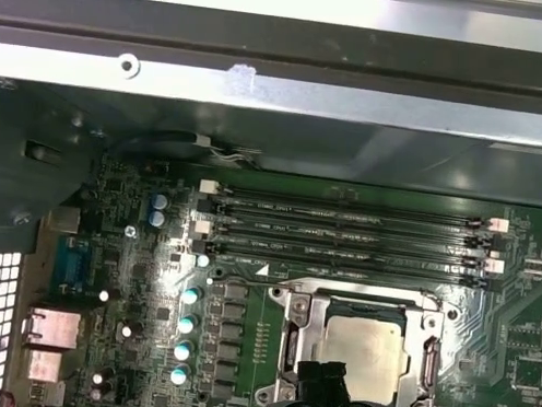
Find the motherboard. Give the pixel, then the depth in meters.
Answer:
(153, 307), 0.232 meters

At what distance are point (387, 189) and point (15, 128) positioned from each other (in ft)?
0.547

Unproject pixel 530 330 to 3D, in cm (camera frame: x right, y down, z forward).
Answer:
(13.9, 6.8, 22.3)

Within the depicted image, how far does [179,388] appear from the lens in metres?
0.229

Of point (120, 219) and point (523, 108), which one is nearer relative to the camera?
point (523, 108)

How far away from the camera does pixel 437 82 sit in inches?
3.31

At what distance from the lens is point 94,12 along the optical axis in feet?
0.286

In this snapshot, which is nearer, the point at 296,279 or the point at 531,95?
the point at 531,95

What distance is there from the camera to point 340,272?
22.9 centimetres

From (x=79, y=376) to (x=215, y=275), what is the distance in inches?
3.51

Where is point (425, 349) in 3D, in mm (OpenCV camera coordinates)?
(80, 76, 219)

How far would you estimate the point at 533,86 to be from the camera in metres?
0.082

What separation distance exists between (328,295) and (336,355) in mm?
30

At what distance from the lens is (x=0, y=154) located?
138 mm

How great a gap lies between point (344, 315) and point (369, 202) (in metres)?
0.061

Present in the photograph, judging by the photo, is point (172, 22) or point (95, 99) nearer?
point (172, 22)

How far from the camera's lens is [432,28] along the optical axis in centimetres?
26.3

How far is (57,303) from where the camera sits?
0.703 ft
